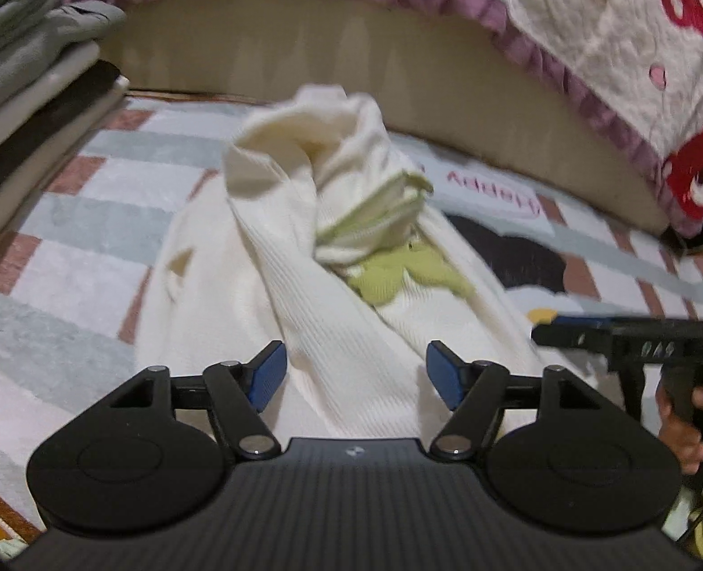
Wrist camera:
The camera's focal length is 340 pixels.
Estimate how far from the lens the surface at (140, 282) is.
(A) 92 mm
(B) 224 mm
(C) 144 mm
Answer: B
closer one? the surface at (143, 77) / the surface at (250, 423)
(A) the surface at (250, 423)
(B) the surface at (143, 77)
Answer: A
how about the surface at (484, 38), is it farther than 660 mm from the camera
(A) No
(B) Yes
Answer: A
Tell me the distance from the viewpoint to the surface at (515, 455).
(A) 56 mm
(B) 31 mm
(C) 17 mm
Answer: A
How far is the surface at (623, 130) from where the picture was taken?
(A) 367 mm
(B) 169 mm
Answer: A
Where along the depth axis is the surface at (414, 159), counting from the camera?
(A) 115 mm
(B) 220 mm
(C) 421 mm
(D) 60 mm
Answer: C
